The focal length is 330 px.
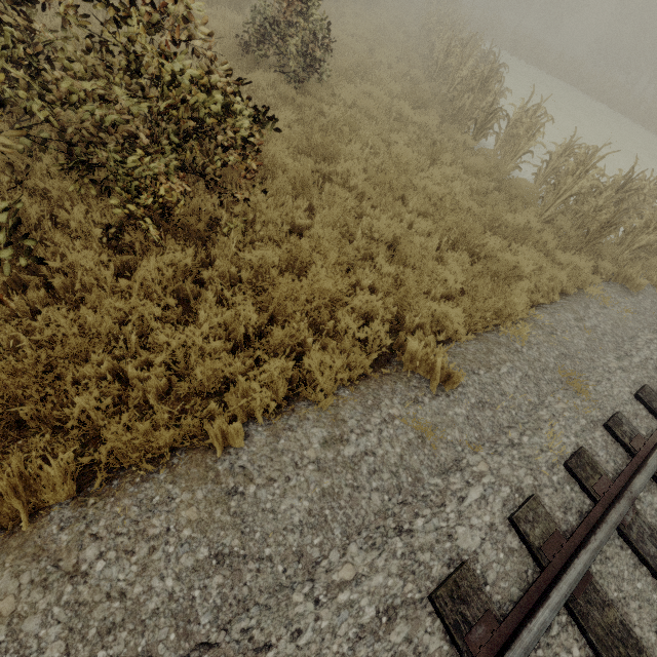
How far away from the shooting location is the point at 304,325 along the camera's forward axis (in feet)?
12.9

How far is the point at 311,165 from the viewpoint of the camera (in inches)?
245

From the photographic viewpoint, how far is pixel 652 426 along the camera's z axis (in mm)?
4195

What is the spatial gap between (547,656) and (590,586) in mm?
705

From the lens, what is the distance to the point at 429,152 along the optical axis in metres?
8.20

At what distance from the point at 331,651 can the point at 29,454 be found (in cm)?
266

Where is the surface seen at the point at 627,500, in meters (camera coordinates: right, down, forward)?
(2.81, 1.61, 3.08)

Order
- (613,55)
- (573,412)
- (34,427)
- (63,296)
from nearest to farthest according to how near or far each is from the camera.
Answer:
(34,427), (63,296), (573,412), (613,55)

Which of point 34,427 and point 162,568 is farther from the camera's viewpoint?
point 34,427

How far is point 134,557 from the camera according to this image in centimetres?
212

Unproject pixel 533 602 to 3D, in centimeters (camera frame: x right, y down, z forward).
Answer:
(152, 204, 245)

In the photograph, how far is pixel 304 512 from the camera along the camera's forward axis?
255cm

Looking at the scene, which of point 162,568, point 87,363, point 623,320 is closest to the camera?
point 162,568

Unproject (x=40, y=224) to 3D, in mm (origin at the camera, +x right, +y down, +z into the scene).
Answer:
(-3374, -1221, 3850)

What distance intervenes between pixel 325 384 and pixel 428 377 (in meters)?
1.21

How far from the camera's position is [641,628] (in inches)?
105

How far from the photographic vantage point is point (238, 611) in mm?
2107

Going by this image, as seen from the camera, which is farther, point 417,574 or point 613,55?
point 613,55

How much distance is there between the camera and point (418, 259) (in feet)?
17.9

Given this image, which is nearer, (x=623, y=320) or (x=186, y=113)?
(x=186, y=113)

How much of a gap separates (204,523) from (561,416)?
155 inches

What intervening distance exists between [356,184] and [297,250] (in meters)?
2.81
